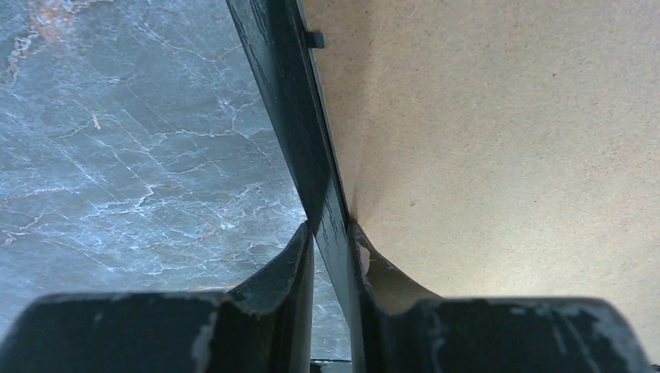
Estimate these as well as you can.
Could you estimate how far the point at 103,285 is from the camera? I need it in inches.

9.1in

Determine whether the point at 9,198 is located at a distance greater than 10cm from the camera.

Yes

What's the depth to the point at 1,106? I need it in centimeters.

12.0cm

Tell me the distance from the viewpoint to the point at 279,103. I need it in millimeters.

111mm

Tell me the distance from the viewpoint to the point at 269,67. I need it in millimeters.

101mm

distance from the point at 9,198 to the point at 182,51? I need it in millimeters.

133mm

